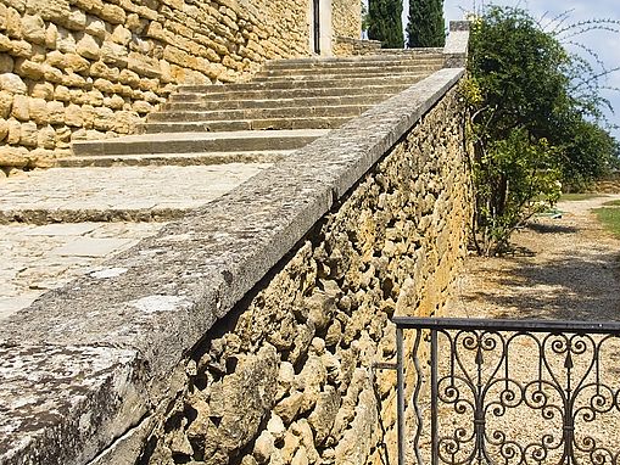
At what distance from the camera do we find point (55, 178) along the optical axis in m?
5.38

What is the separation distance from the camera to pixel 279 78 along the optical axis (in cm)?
957

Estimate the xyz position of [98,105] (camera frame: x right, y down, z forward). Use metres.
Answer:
(-1.94, -1.17, 6.56)

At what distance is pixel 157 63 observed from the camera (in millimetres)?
7604

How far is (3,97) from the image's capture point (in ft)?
17.5

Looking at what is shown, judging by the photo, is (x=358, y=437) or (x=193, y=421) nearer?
(x=193, y=421)

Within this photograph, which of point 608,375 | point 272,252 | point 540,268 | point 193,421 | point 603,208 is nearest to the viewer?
point 193,421

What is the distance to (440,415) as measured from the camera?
5105mm

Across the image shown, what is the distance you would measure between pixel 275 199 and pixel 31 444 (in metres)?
1.68

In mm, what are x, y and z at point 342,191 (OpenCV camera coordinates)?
(158, -193, 3295)

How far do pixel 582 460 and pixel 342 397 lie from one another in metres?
1.93

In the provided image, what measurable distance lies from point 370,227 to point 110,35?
12.9 feet

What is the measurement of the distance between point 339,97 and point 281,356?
4925mm

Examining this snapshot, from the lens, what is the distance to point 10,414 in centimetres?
133

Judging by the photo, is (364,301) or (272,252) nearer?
(272,252)

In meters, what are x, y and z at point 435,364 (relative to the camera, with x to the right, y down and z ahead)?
(0.68, 0.72, 3.78)

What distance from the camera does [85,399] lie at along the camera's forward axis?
1.40 m

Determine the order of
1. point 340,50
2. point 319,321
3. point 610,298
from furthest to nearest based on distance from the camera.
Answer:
point 340,50 > point 610,298 > point 319,321

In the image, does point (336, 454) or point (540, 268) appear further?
point (540, 268)

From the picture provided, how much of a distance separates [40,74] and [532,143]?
828cm

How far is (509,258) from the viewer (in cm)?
1105

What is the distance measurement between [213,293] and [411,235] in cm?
363

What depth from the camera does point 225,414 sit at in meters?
2.11
